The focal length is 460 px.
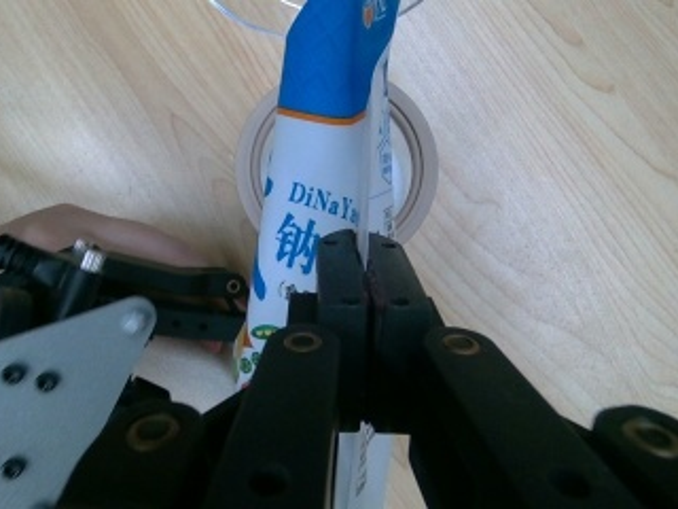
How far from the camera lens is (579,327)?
0.279 meters

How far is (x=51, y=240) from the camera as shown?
182 millimetres

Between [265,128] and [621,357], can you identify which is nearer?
[265,128]

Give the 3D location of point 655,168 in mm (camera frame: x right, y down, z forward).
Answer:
(187, -51, 281)

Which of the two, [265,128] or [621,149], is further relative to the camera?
[621,149]

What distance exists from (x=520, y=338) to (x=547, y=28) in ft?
0.603

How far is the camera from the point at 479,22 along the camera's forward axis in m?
0.275

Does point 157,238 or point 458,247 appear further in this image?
point 458,247

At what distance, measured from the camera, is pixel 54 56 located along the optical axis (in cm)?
26.3

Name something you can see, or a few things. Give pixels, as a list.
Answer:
- pouch (325, 191)

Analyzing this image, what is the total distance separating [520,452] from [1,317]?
0.126 metres

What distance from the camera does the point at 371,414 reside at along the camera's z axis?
8.5 centimetres

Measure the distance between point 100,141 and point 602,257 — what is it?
1.002 feet

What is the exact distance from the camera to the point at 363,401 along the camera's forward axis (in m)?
0.084

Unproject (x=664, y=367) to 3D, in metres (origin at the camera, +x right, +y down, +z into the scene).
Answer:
(0.193, 0.068, 0.282)

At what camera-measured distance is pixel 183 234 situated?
0.267m

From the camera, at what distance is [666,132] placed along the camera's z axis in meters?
0.281

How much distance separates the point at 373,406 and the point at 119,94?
257 mm
